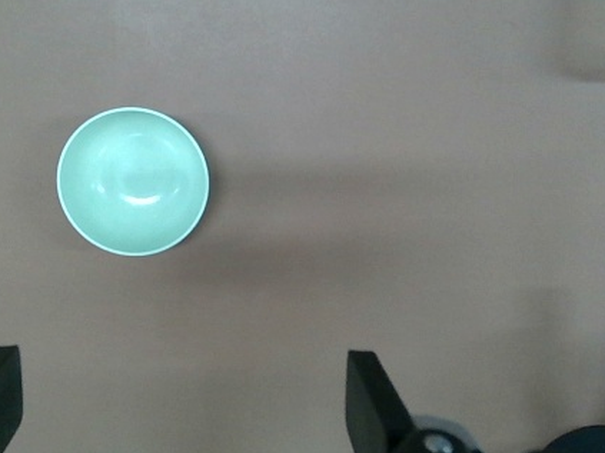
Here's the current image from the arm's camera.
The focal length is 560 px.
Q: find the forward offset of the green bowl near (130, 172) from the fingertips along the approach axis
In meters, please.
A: Around 0.376 meters.
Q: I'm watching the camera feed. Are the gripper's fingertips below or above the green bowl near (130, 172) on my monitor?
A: Below.
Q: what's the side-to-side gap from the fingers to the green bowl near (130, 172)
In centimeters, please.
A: 7.7 centimeters left.
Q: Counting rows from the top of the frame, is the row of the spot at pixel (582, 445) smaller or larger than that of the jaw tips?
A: Larger.
